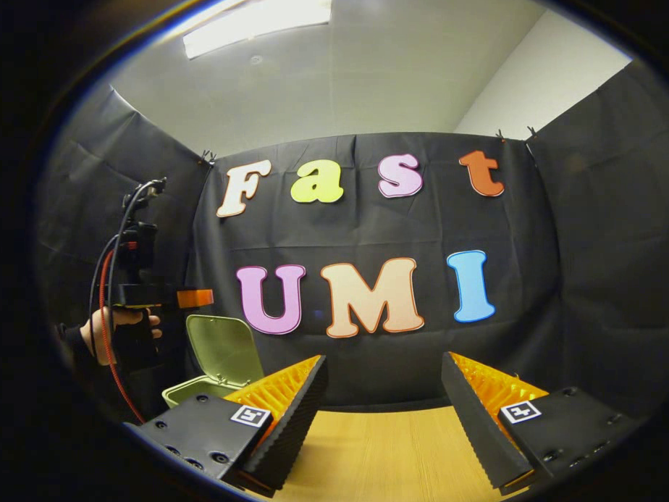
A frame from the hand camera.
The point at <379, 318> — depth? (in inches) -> Roughly 31.1 inches from the viewpoint.
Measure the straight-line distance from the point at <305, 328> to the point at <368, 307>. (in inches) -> approx 9.5 inches
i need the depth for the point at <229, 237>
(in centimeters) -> Roughly 92.4 centimeters.
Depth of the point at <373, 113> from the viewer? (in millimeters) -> Depth: 2235 millimeters.
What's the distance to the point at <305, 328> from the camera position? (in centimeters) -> 81.3 centimeters, roughly.
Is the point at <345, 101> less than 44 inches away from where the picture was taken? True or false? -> false
